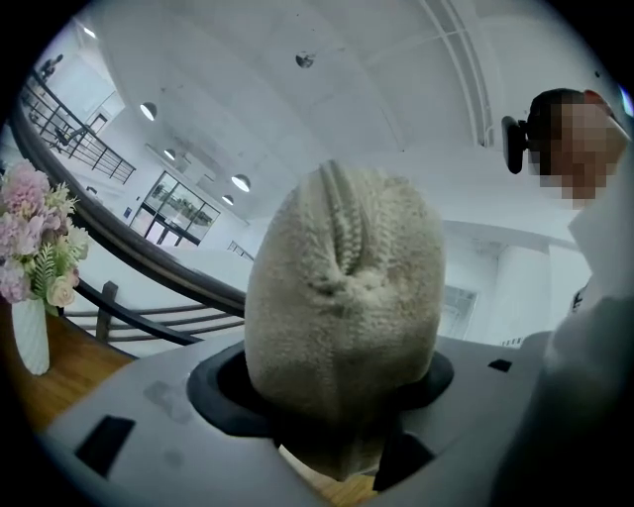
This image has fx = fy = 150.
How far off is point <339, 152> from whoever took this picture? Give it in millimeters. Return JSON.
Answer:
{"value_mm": 2538}
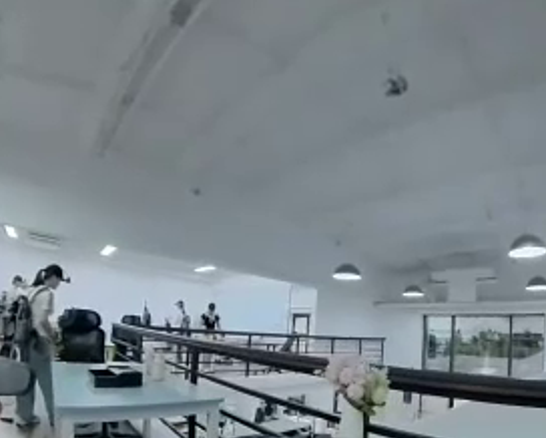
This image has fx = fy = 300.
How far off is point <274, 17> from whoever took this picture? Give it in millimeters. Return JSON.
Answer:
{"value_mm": 2434}
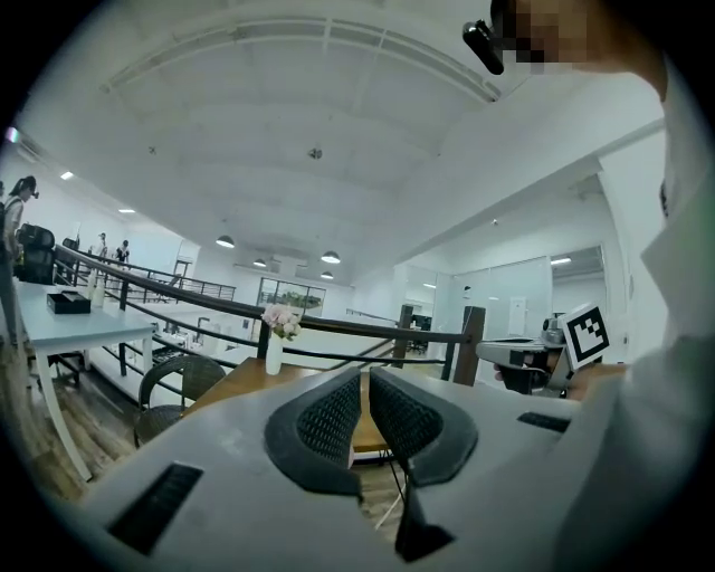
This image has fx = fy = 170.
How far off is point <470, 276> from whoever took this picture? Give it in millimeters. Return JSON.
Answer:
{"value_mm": 3491}
